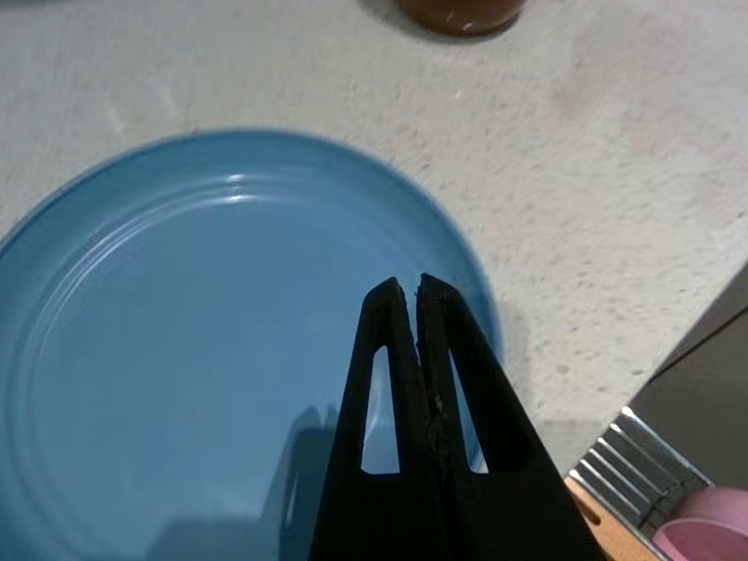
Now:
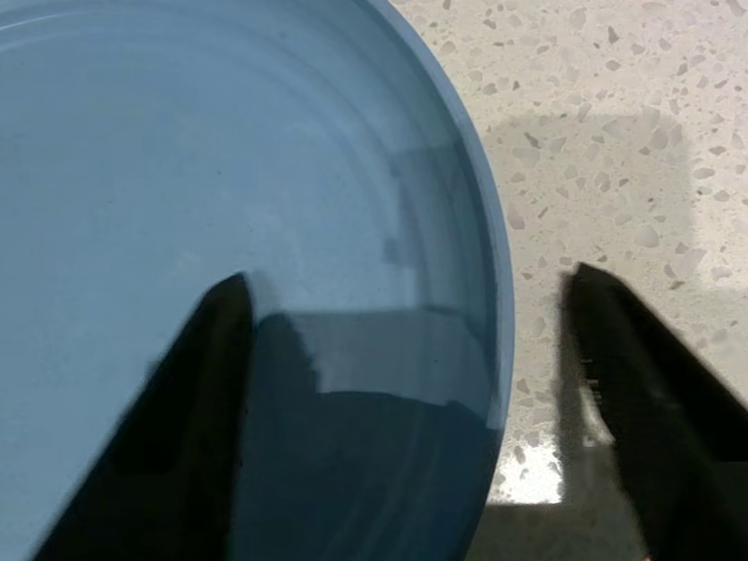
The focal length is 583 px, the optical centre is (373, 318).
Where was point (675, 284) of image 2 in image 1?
[573, 330]
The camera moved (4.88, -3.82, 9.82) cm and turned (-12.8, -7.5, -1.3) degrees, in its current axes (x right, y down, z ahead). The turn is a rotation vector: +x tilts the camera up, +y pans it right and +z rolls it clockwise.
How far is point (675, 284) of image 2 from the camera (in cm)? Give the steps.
Match in image 1: (573, 330)
Lens distortion: small
With the camera's turn undone = (573, 330) rotated by (12.8, 7.5, 1.3) degrees = (670, 201)
Disparity in y = 201 - 284 = -83 px
Pixels from centre = 201 - 318 = -117 px
Depth = (focal length · move down - pixels from centre · move ahead) / disparity = (583 · (-3.82) - (-117) · 9.82) / (-83) = (-2227.06 - (-1148.94)) / (-83) = -1078.12 / (-83) = 13.0 cm
